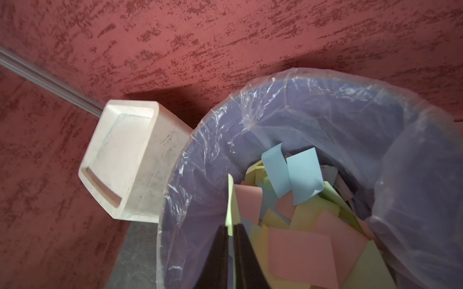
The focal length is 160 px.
Would the pink sticky note located at column 301, row 261 be in the half of this photo touching the neighbouring image if the neighbour went on the left? Answer: No.
If a point cloud filter discards everything beyond a cutoff distance, which of the green sticky note located at column 370, row 275 or the pale blue sticky note located at column 304, row 170 could survive while the other is cut? Answer: The green sticky note.
Suppose the lens faces south horizontally: is the green sticky note located at column 370, row 275 more to the east or west of the image centre? Answer: West.
